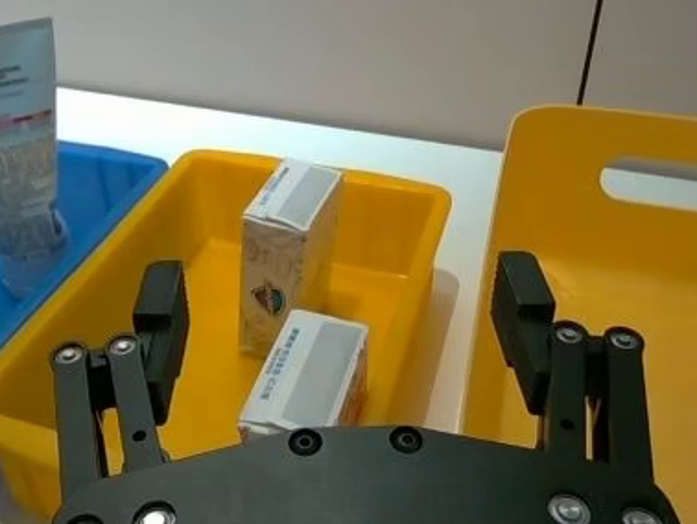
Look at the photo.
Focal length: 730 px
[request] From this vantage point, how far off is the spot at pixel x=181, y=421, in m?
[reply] Roughly 0.38 m
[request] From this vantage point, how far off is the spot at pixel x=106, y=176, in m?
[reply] Roughly 0.46 m
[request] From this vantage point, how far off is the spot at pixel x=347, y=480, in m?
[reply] Roughly 0.12 m
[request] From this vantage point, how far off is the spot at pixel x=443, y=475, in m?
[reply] Roughly 0.12 m
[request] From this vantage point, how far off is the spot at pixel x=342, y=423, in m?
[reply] Roughly 0.27 m
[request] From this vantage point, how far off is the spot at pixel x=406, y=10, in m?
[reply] Roughly 0.54 m
